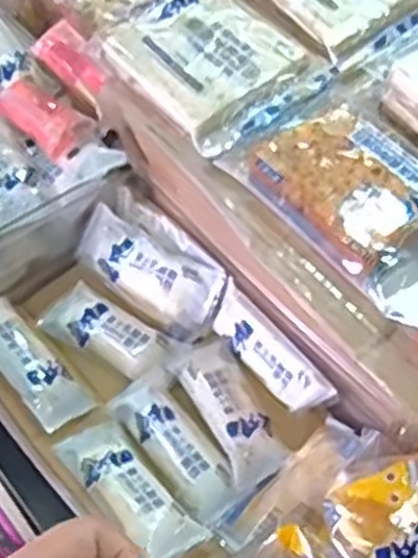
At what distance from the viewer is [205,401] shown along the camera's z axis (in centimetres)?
57.9

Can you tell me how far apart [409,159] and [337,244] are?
6.9cm

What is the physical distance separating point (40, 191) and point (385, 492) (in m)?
0.372

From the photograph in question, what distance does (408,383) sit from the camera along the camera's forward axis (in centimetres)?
41.0

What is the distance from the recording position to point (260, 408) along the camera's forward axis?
0.576m

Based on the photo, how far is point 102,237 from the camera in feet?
2.101

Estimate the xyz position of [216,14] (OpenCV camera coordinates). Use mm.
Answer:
(6, -178, 565)

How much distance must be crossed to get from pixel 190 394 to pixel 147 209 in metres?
0.157

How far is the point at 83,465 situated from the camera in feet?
1.817

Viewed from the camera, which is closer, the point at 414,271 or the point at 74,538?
the point at 74,538

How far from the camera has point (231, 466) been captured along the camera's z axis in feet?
1.797

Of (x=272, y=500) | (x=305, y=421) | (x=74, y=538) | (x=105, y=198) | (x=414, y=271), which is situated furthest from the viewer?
(x=105, y=198)

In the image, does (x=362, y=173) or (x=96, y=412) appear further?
(x=96, y=412)

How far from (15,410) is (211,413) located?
5.78 inches

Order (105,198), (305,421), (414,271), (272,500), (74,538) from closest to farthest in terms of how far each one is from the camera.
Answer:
1. (74,538)
2. (414,271)
3. (272,500)
4. (305,421)
5. (105,198)

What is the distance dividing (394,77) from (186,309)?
0.752 feet

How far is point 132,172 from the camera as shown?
2.160ft

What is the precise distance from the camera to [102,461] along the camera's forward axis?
552mm

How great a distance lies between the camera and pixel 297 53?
55.0cm

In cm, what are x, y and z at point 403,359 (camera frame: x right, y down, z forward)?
(10.3, 4.3, 41.5)

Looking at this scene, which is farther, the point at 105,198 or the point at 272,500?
the point at 105,198

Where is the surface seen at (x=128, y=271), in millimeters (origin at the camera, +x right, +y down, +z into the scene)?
(-63, -5, 630)

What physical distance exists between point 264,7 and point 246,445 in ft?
1.008
